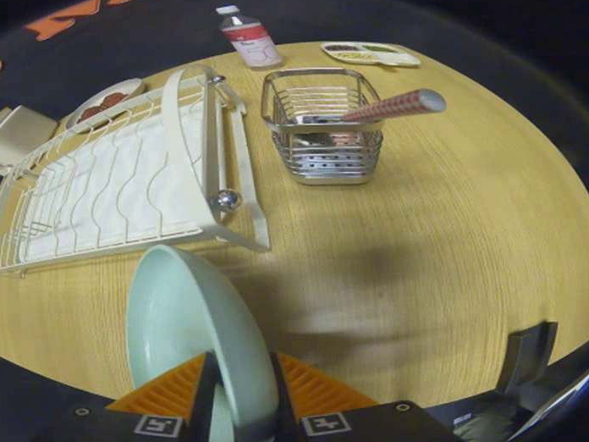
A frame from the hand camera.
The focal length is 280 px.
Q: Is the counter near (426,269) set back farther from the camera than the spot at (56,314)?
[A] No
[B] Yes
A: [A]
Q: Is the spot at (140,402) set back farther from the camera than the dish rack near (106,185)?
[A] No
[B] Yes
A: [A]
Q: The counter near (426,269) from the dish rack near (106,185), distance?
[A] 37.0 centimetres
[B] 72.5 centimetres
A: [A]
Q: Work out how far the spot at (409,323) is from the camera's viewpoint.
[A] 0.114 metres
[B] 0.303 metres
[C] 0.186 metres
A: [C]
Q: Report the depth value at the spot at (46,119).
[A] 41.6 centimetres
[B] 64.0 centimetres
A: [A]
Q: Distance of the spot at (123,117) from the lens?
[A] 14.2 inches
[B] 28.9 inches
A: [A]
